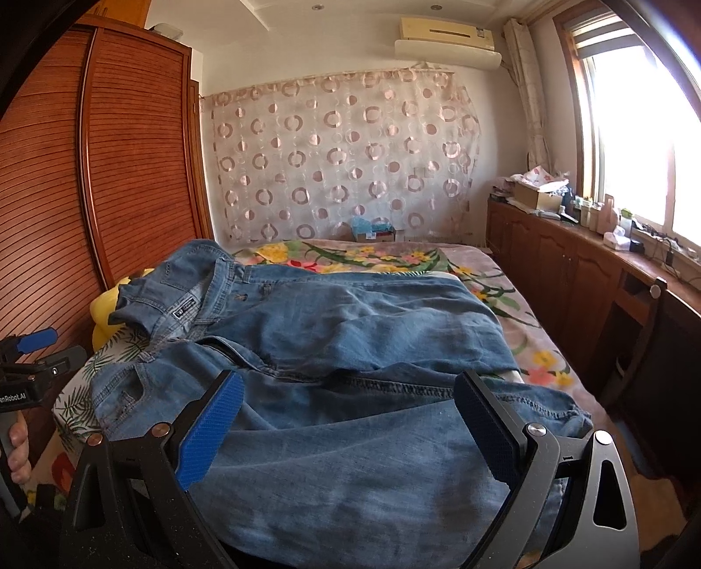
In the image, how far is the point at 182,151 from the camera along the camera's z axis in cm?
107.7

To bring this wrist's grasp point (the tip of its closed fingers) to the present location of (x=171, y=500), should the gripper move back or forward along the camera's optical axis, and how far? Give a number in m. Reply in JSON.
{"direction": "back", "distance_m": 0.088}

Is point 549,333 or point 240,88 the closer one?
point 549,333

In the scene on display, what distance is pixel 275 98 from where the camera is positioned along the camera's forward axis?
166.7cm

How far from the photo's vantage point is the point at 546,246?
46.28 inches

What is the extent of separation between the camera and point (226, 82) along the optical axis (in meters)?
1.607

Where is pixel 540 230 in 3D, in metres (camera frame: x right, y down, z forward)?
(1.070, -0.404, 1.212)

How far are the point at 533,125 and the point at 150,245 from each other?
240.8 centimetres

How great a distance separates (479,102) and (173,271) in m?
2.263

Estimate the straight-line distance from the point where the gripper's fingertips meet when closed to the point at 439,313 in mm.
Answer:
178

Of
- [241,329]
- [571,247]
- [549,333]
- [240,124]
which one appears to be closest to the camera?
[241,329]

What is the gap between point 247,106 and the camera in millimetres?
1704

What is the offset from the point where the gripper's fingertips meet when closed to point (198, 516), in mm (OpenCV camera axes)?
(-34, 11, -89)

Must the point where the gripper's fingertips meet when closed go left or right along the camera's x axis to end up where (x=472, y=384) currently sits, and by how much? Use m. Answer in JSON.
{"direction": "right", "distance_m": 0.049}

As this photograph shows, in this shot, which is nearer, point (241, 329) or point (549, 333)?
point (241, 329)

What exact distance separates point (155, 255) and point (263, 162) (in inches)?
51.10

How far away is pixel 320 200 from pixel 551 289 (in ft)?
5.560

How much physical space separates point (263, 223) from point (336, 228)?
615 millimetres

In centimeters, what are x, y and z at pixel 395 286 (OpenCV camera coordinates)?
(6.0, -2.0, 34.2)

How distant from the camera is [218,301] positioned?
318 millimetres

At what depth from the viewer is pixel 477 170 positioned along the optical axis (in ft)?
5.705

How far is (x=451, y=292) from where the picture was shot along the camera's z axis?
326 mm

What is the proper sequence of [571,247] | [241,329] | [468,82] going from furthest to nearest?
[468,82], [571,247], [241,329]

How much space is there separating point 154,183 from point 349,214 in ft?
4.696

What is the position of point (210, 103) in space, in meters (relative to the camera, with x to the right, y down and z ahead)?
(-1.189, -1.733, 1.692)

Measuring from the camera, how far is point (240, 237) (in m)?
2.211

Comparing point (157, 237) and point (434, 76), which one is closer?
point (157, 237)
